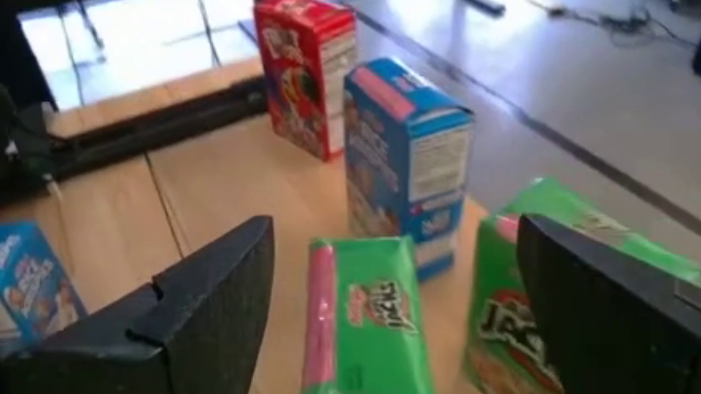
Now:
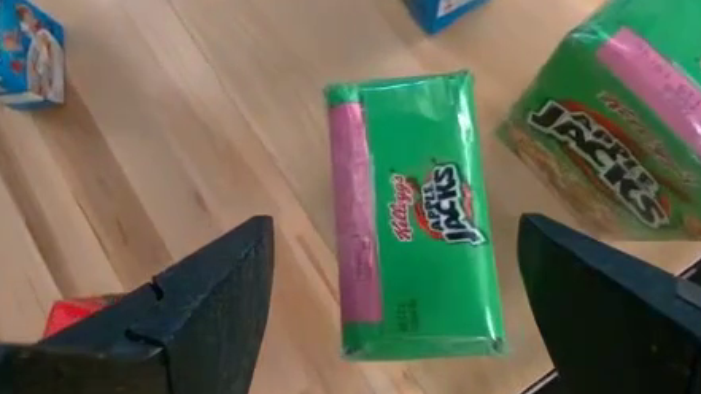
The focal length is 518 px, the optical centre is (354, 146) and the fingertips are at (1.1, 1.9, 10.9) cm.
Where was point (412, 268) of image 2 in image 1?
[360, 343]
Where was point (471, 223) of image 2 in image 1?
[407, 318]
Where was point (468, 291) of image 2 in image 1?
[403, 363]
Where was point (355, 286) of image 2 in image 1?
[315, 357]
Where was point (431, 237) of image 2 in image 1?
[376, 324]
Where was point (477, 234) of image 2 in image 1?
[411, 326]
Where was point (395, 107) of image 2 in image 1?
[356, 248]
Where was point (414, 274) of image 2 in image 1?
[361, 347]
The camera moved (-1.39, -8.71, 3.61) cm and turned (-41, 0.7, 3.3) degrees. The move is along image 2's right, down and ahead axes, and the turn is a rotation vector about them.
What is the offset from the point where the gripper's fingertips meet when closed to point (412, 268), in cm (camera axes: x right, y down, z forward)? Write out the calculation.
In image 1: (360, 343)
Lens distortion: small
Corrected for the turn = (360, 343) rotated by (41, -0.7, -3.3) degrees = (354, -45)
Disparity in y = -45 − 268 = -313 px
Pixels from centre = -45 − 146 = -191 px
Depth = (focal length × move down − pixels from centre × move ahead) / disparity = (518 × (-8.71) − (-191) × 3.61) / (-313) = (-4511.78 − (-689.51)) / (-313) = -3822.27 / (-313) = 12.2 cm
Right of the camera = (x − centre x) × depth / focal length = (412 − 354) × 12.2 / 518 = 1.4 cm
Down from the camera = (y − centre y) × depth / focal length = (268 − 146) × 12.2 / 518 = 2.9 cm
Offset = (right, down, depth) − fingertips = (1.4, 2.9, 12.2) − (1.1, 1.9, 10.9) = (0.3, 1.0, 1.3) cm
Between the fingers? maybe
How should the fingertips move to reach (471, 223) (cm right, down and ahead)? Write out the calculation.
In image 1: (407, 318)
Lens distortion: small
Corrected for the turn = (407, 318) rotated by (41, -0.7, -3.3) degrees = (401, -73)
Disparity in y = -73 − 223 = -296 px
Pixels from centre = -73 − 146 = -219 px
Depth = (focal length × move down − pixels from centre × move ahead) / disparity = (518 × (-8.71) − (-219) × 3.61) / (-296) = (-4511.78 − (-790.59)) / (-296) = -3721.19 / (-296) = 12.6 cm
Right of the camera = (x − centre x) × depth / focal length = (471 − 354) × 12.6 / 518 = 2.8 cm
Down from the camera = (y − centre y) × depth / focal length = (223 − 146) × 12.6 / 518 = 1.9 cm
Offset = (right, down, depth) − fingertips = (2.8, 1.9, 12.6) − (1.1, 1.9, 10.9) = (1.7, 0.0, 1.7) cm
Between the fingers? no
